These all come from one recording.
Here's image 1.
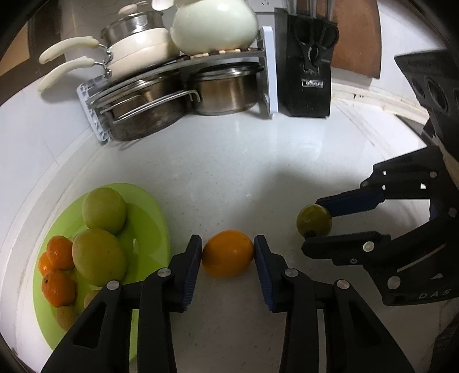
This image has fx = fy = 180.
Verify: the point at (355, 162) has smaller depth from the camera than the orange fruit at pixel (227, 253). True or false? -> False
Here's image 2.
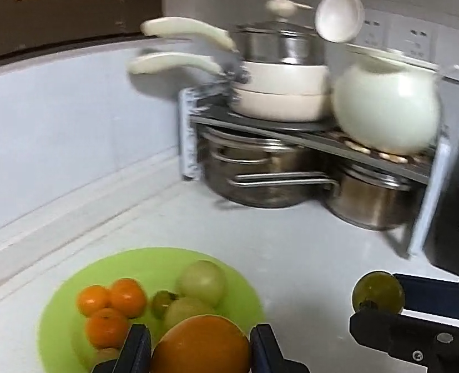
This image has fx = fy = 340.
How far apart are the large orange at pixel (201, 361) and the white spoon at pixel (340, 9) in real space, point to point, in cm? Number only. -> 51.6
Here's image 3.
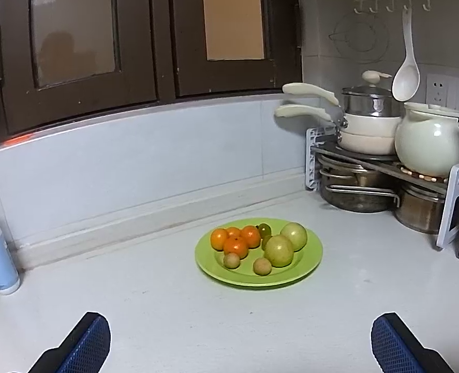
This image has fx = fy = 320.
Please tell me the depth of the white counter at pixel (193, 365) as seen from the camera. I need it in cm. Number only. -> 33.2
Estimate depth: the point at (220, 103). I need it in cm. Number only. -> 69.0
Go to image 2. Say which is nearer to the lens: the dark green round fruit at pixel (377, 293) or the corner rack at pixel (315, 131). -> dark green round fruit
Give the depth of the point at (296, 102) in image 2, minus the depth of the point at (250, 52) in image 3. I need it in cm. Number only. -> -29.1
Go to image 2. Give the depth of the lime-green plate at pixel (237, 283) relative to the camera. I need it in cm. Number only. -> 35.0
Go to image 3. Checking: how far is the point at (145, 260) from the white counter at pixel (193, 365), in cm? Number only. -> 27.1
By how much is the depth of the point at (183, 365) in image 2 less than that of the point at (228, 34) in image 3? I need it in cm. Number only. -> 62.7
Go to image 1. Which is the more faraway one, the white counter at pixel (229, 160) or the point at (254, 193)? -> white counter at pixel (229, 160)
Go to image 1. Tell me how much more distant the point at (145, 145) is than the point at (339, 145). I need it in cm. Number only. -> 7.0
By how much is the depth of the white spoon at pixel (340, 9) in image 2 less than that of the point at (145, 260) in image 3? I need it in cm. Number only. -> 11.5
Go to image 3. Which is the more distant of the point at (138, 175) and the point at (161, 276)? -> point at (138, 175)
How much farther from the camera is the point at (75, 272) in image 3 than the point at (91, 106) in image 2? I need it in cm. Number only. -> 10.1
